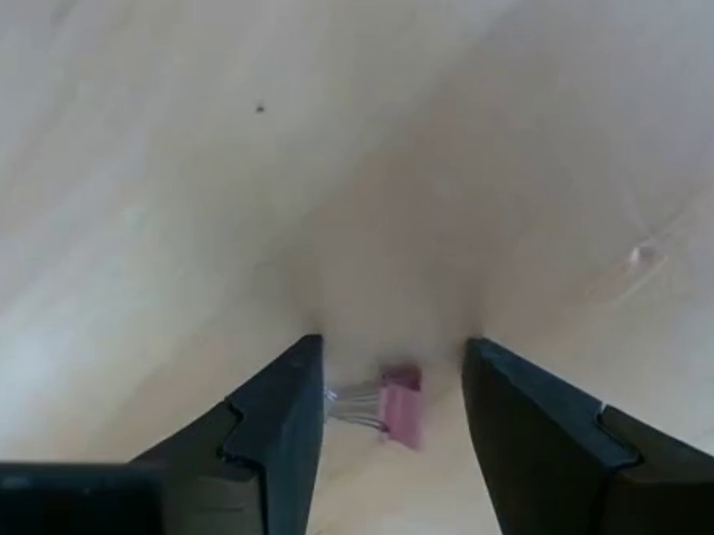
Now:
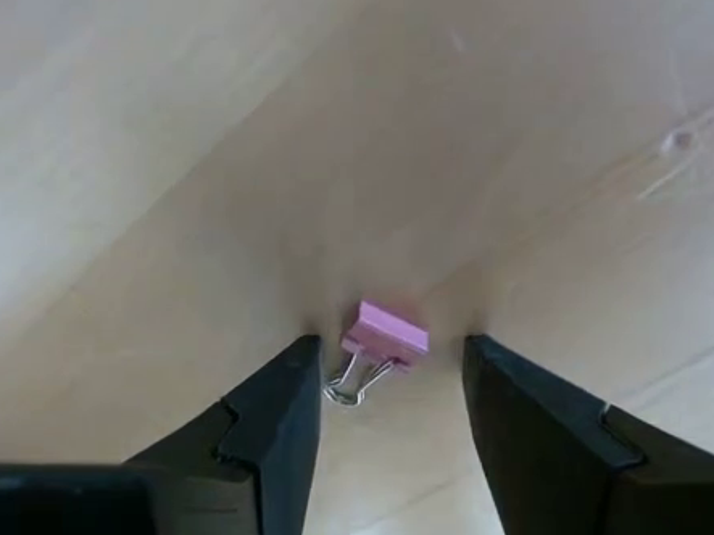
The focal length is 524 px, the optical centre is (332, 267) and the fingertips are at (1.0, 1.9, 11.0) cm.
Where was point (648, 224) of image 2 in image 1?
[631, 324]
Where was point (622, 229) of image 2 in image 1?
[608, 330]
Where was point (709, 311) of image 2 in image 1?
[702, 397]
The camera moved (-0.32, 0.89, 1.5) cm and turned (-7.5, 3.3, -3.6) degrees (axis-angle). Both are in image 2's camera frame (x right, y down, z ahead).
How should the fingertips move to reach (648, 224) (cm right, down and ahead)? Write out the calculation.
In image 1: (631, 324)
Lens distortion: small
Without the rotation = (631, 324) rotated by (7.5, -3.3, 3.6) degrees = (588, 272)
Shift in x = 588 - 648 = -60 px
Pixels from centre = 588 - 332 = 256 px
Depth = (focal length * move right - pixels from centre * move ahead) / shift = (524 * (-0.32) - 256 * 1.5) / (-60) = (-167.68 - 384) / (-60) = -551.68 / (-60) = 9.2 cm
Right of the camera = (x - centre x) * depth / focal length = (648 - 332) * 9.2 / 524 = 5.5 cm
Down from the camera = (y - centre y) * depth / focal length = (224 - 267) * 9.2 / 524 = -0.8 cm
Offset = (right, down, depth) - fingertips = (5.5, -0.8, 9.2) - (1.0, 1.9, 11.0) = (4.5, -2.7, -1.8) cm
Between the fingers? no
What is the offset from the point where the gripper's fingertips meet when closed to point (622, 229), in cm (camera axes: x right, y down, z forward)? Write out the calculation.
In image 1: (608, 330)
Lens distortion: small
Without the rotation = (608, 330) rotated by (7.5, -3.3, 3.6) degrees = (566, 276)
Shift in x = 566 - 622 = -56 px
Pixels from centre = 566 - 332 = 234 px
Depth = (focal length * move right - pixels from centre * move ahead) / shift = (524 * (-0.32) - 234 * 1.5) / (-56) = (-167.68 - 351) / (-56) = -518.68 / (-56) = 9.3 cm
Right of the camera = (x - centre x) * depth / focal length = (622 - 332) * 9.3 / 524 = 5.1 cm
Down from the camera = (y - centre y) * depth / focal length = (229 - 267) * 9.3 / 524 = -0.7 cm
Offset = (right, down, depth) - fingertips = (5.1, -0.7, 9.3) - (1.0, 1.9, 11.0) = (4.1, -2.6, -1.7) cm
Between the fingers? no
